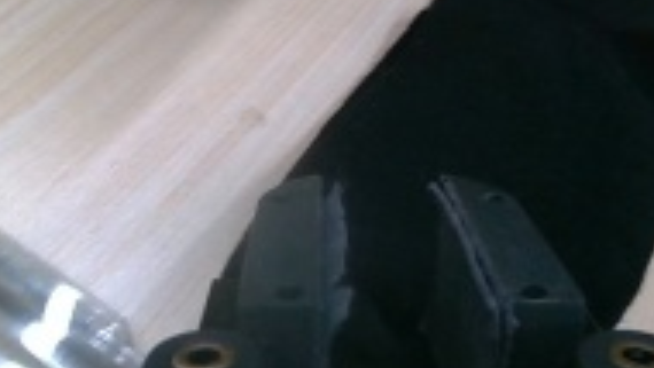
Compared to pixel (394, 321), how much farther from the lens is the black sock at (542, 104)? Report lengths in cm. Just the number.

5.4

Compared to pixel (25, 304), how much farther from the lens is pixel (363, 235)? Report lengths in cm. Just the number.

2.4

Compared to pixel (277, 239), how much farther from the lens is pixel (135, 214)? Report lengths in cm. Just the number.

6.1

